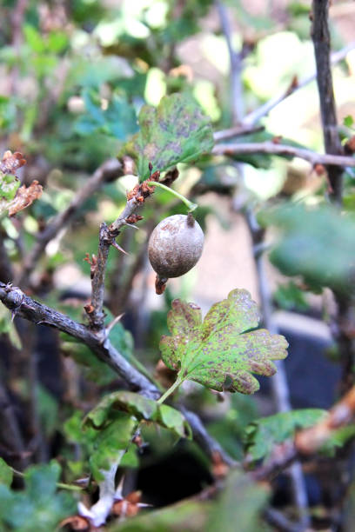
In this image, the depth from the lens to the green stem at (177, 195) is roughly 20.3 cm.
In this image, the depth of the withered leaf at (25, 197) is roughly 21.5 cm.
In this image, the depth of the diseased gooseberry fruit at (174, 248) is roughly 20.4 cm.
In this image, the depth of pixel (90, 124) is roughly 30.5 cm.
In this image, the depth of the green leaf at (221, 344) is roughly 21.6 cm.
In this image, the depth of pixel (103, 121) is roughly 30.3 cm.
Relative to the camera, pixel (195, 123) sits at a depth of 24.0 cm.
